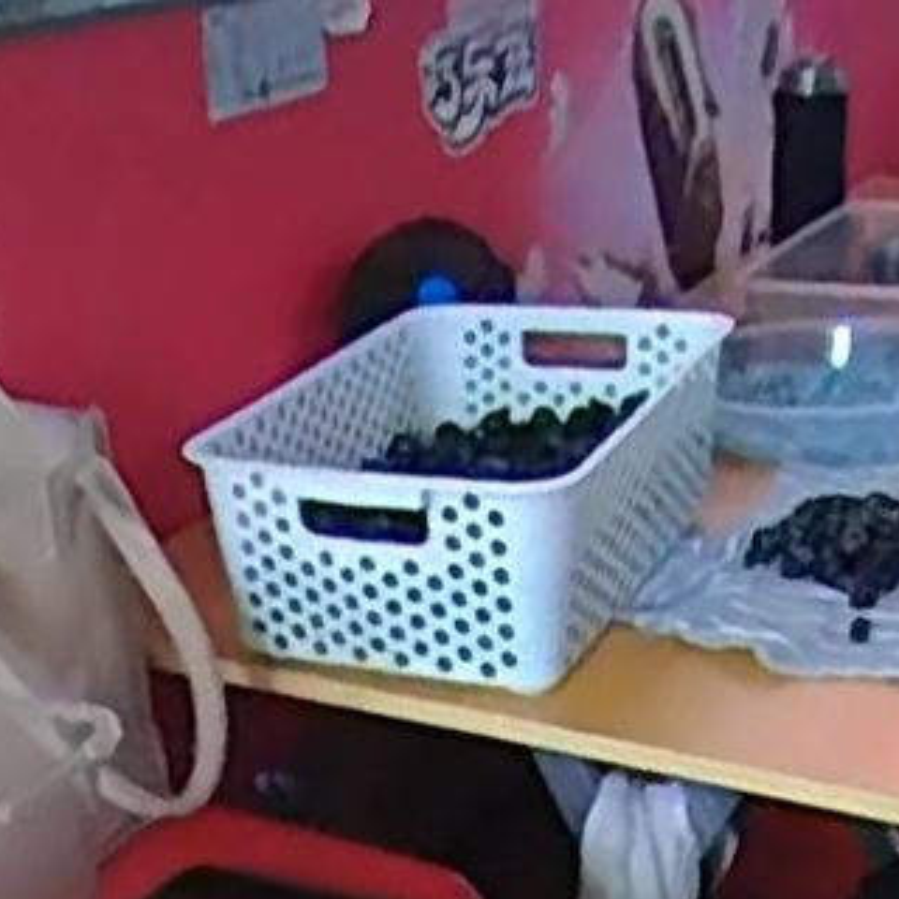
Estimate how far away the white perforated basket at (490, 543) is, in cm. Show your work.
Endpoints: (181, 456), (712, 456)
Real span ≈ 28.5 cm
Span in the image = 712 - 181 = 531 px
Focal length ≈ 1840 px
Distance from the camera = focal length × real span / span in the image = 1840 × 28.5 / 531 = 98.8 cm
